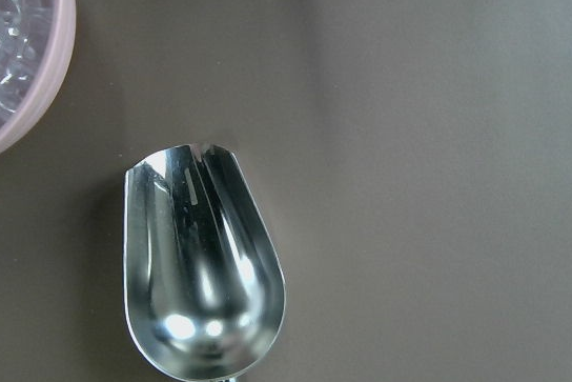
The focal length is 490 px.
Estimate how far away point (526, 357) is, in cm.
35.4
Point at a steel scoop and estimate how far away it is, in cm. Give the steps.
Position in the image: (204, 287)
Opposite edges: (125, 302), (284, 302)
Apparent span = 284 - 125 = 159 px
Actual span ≈ 9.8 cm
Depth = focal length * actual span / apparent span = 490 * 9.8 / 159 = 30.2 cm
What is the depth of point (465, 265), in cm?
34.6
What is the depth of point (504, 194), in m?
0.34
